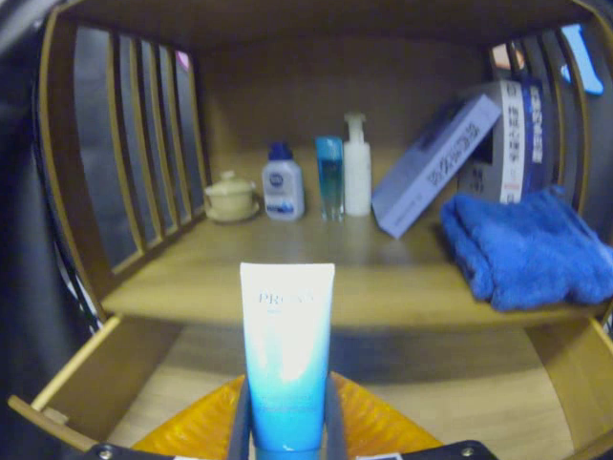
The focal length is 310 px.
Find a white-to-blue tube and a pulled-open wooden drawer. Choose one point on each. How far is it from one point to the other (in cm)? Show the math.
White-to-blue tube: at (285, 364), depth ≈ 11.8 cm
Pulled-open wooden drawer: at (106, 379), depth ≈ 25.1 cm
Gap across the image ≈ 20.0 cm
Depth gap = 25.1 − 11.8 = 13.3 cm
Distance = √(gap across the image² + depth gap²) = √(20.0² + 13.3²) = 24.0 cm
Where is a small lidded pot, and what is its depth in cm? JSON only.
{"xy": [231, 198], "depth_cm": 46.7}
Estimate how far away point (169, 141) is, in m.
0.432
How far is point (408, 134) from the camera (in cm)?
44.0
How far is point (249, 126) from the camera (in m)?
0.475
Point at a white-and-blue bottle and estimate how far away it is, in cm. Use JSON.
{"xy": [284, 184], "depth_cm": 44.5}
